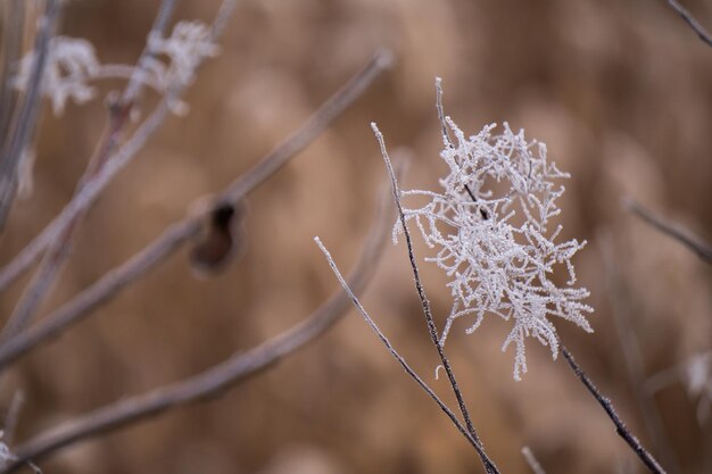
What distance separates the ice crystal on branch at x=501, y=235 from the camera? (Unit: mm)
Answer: 234 mm.
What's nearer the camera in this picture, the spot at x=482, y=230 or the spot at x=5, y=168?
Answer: The spot at x=482, y=230.
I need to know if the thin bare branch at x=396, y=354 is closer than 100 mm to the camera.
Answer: No.
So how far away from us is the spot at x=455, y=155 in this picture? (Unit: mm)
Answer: 233 mm.
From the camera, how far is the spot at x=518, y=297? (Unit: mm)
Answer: 231 mm.
